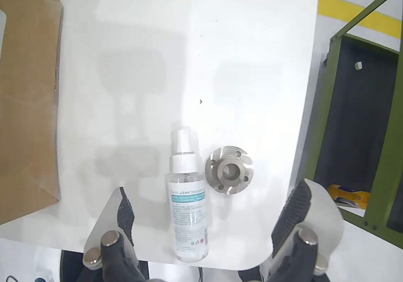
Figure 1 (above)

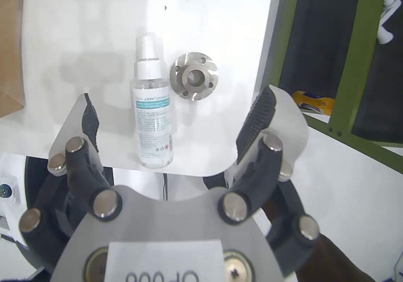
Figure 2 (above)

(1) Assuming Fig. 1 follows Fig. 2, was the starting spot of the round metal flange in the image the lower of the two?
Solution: no
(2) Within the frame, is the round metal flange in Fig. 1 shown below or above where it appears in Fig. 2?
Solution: below
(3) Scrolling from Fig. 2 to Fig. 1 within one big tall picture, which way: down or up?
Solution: up
